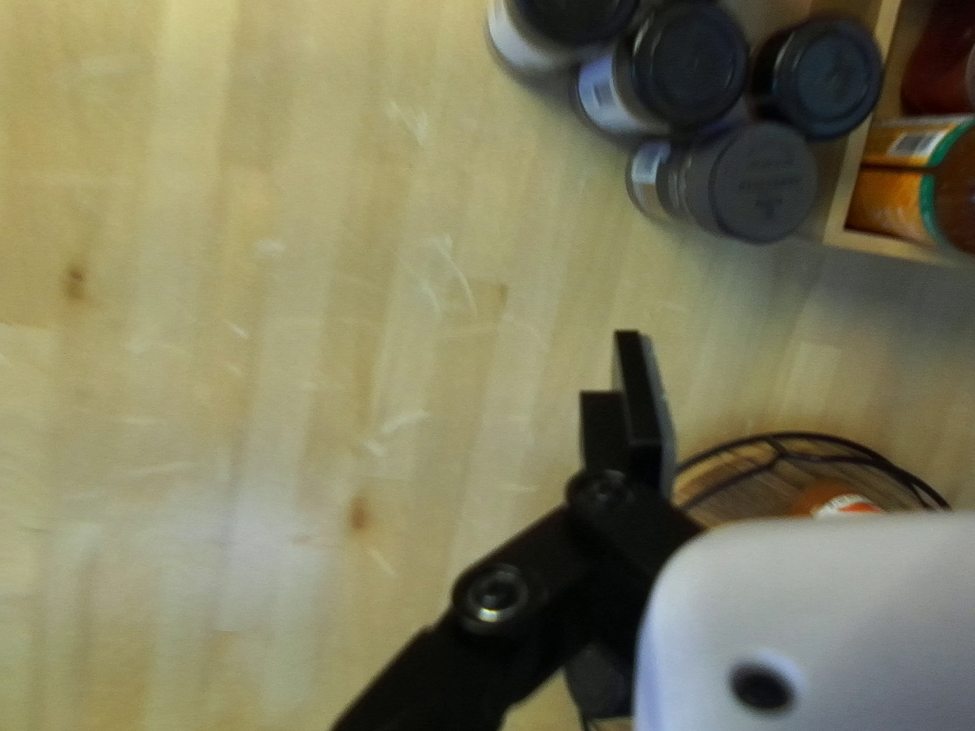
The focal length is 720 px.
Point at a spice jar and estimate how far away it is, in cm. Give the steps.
Position in the image: (815, 77)
Opposite edges: (751, 79), (882, 79)
Size in the image = 882 − 751 = 131 px
Actual size ≈ 4.8 cm
Depth = focal length × actual size ÷ size in the image = 720 × 4.8 ÷ 131 = 26.4 cm
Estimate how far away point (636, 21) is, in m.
0.26
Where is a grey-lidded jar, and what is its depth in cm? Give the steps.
Position in the image: (728, 183)
Opposite edges: (714, 136), (732, 237)
Size in the image = √((732 − 714)² + (237 − 136)²) = 103 px
Actual size ≈ 3.7 cm
Depth = focal length × actual size ÷ size in the image = 720 × 3.7 ÷ 103 = 25.9 cm
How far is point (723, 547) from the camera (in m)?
0.08
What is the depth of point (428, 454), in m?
0.38
